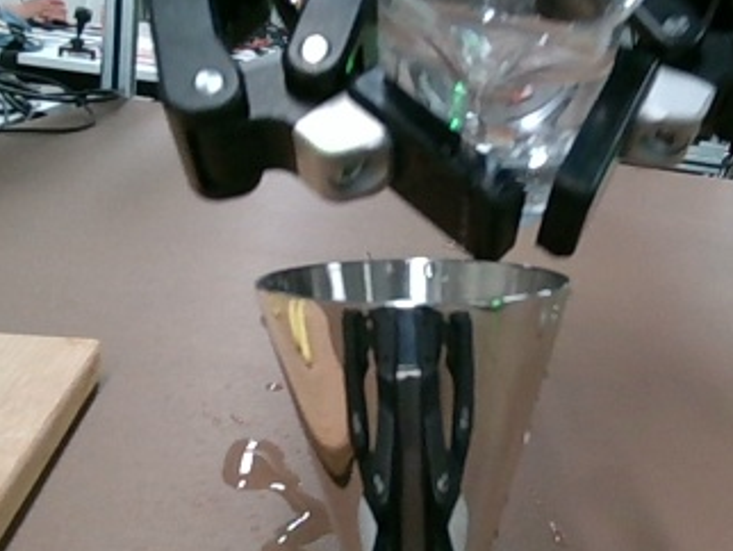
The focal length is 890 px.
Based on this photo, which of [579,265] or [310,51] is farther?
[579,265]

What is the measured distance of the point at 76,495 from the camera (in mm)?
318

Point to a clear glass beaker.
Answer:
[501, 5]

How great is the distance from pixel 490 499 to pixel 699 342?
19.02 inches

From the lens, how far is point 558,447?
38.9 cm

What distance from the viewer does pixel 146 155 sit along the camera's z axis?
3.157ft

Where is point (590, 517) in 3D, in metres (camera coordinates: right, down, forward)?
(0.087, 0.094, 0.332)

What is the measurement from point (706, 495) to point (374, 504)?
289mm

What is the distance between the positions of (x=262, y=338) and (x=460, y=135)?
310mm

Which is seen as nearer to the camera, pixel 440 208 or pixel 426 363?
pixel 426 363

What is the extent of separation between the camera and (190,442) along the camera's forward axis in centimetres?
36.3

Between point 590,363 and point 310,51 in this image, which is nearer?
point 310,51

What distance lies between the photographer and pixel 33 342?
1.302ft

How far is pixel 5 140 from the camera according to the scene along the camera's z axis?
952 millimetres

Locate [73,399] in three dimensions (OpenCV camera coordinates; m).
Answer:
(-0.113, 0.049, 0.362)

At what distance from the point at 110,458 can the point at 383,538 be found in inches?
9.78

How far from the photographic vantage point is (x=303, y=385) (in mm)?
117

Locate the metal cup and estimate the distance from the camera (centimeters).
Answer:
[406,401], 11.0 centimeters

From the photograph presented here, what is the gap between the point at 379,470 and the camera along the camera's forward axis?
0.114 metres
